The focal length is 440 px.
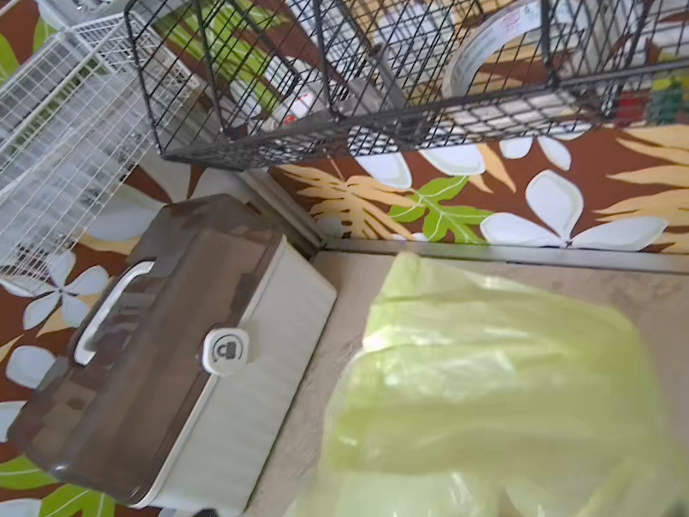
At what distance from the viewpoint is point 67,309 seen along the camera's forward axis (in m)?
0.64

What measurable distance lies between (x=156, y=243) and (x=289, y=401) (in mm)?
251

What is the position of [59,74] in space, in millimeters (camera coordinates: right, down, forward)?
(-308, -190, 589)

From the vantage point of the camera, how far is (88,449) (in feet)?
1.52

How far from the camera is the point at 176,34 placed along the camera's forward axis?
53.4 cm

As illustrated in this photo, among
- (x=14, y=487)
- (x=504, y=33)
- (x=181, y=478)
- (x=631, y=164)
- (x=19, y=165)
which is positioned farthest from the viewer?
(x=14, y=487)

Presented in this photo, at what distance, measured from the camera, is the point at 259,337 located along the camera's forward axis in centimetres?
58.1

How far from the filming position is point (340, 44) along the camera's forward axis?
17.16 inches

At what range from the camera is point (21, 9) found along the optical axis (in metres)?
0.59

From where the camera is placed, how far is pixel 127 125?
50.1 cm

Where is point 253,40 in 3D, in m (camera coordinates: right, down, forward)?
(-0.087, -0.210, 0.501)

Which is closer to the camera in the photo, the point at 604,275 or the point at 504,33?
the point at 504,33

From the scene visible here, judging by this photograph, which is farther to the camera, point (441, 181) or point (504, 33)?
point (441, 181)

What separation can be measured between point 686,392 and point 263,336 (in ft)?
1.54

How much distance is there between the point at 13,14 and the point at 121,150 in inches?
8.77

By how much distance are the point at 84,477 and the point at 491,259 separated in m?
0.48

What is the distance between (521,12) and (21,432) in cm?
60.6

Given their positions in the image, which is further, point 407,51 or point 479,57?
point 407,51

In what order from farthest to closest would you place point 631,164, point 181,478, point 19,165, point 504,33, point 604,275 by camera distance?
point 19,165 → point 181,478 → point 604,275 → point 631,164 → point 504,33

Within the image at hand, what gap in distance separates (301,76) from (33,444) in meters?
0.44

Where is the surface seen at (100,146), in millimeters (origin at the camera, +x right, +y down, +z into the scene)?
(-224, -98, 488)

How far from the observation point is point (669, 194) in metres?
0.36

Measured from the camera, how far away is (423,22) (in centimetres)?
36.3
